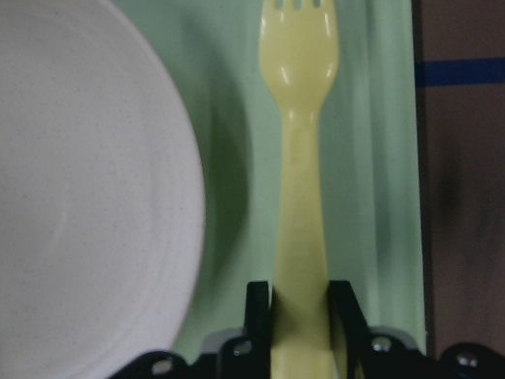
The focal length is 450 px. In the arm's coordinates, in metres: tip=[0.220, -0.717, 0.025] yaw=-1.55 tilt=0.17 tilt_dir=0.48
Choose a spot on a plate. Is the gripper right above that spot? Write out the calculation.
Plate: at (81, 203)
Going straight down, the gripper lands at: (298, 310)
Offset right in the image: about -0.089 m
Offset up in the image: about 0.039 m
Image right, in the arm's axes = (cos(yaw), sin(yaw)) = (cos(-1.55), sin(-1.55)) = (0.021, -1.000)
Image up, in the arm's axes = (-sin(yaw), cos(yaw)) = (1.000, 0.021)
Move = offset right * image right + offset up * image up = -0.089 * (0.021, -1.000) + 0.039 * (1.000, 0.021) = (0.037, 0.090) m
Goal = tip + move = (0.220, -0.717) + (0.037, 0.090) = (0.257, -0.627) m
Length of the move = sqrt(0.037^2 + 0.090^2) = 0.097 m
Lined up (within 0.02 m)? 0.097 >= 0.02, so no
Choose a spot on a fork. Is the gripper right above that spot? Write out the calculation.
Fork: at (298, 37)
Going straight down, the gripper lands at: (298, 310)
Offset right in the image: about 0.002 m
Offset up in the image: about 0.098 m
Image right, in the arm's axes = (cos(yaw), sin(yaw)) = (cos(-1.55), sin(-1.55)) = (0.021, -1.000)
Image up, in the arm's axes = (-sin(yaw), cos(yaw)) = (1.000, 0.021)
Move = offset right * image right + offset up * image up = 0.002 * (0.021, -1.000) + 0.098 * (1.000, 0.021) = (0.098, 0.000) m
Goal = tip + move = (0.220, -0.717) + (0.098, 0.000) = (0.318, -0.717) m
Length of the move = sqrt(0.098^2 + 0.000^2) = 0.098 m
Lined up (within 0.02 m)? 0.098 >= 0.02, so no
